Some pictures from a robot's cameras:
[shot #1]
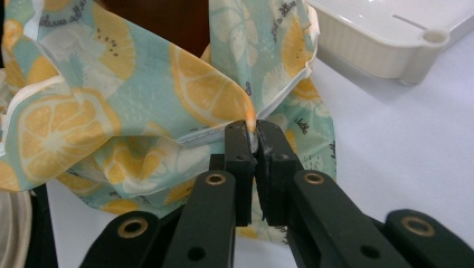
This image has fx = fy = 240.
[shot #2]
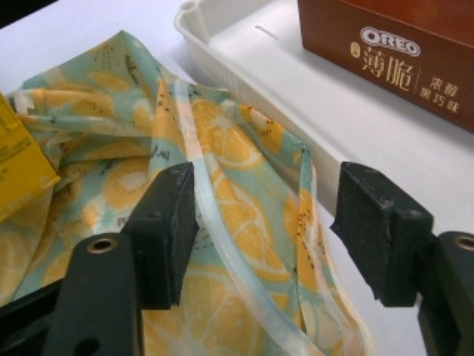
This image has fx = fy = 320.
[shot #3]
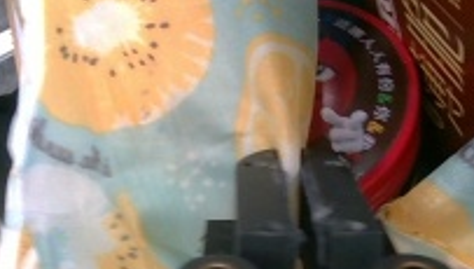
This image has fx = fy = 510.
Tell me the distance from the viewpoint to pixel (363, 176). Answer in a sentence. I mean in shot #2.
I'd estimate 8.8 centimetres.
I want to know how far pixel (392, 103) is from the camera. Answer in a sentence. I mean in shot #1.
I'd estimate 18.1 centimetres.
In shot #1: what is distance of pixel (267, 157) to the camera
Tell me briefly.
Approximately 8.3 centimetres.
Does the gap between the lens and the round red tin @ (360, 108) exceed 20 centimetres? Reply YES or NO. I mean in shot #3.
NO.
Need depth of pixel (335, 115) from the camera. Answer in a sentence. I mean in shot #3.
That's 10.0 centimetres.
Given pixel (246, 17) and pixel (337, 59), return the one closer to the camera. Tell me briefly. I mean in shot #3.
Pixel (246, 17), I think.
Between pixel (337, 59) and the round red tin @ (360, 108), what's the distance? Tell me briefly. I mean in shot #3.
Estimated: 2.1 centimetres.
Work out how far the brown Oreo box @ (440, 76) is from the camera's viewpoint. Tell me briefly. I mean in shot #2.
17.7 centimetres from the camera.
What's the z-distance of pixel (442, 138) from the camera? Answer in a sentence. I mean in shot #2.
I'd say 19.1 centimetres.
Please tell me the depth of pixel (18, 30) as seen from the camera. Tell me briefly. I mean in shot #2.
Estimated at 41.6 centimetres.
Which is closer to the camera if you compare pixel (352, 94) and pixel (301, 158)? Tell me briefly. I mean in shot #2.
Pixel (301, 158).
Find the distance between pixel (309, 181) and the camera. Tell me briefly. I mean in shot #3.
Close to 8.9 centimetres.
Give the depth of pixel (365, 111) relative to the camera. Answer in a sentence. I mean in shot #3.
The depth is 11.3 centimetres.
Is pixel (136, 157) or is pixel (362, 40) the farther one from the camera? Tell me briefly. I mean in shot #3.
Farther: pixel (362, 40)
